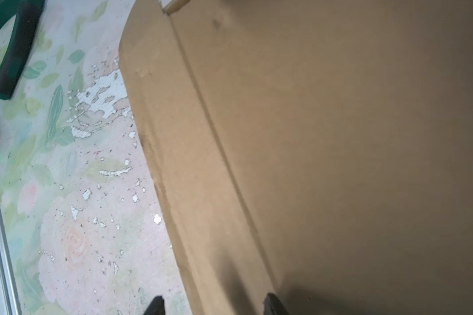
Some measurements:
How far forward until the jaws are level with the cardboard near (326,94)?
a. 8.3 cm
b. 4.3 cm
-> b
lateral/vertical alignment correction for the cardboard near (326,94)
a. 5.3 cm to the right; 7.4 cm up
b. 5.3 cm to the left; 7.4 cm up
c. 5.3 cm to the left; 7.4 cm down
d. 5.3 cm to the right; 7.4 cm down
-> a
